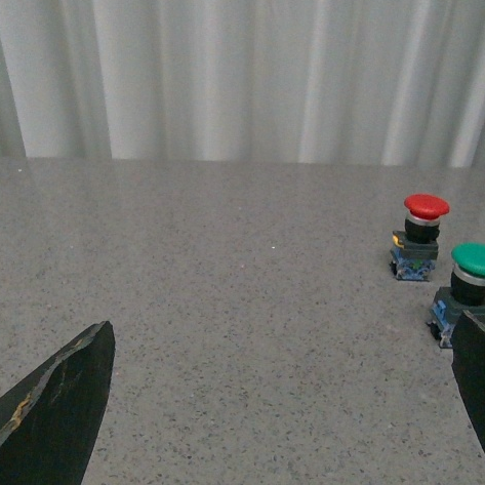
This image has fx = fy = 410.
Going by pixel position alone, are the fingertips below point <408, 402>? no
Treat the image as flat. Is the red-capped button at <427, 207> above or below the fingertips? above
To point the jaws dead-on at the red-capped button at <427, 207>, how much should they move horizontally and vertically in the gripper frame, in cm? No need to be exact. 16 to the right / 8 down
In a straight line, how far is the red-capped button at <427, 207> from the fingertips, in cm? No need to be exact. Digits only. 30
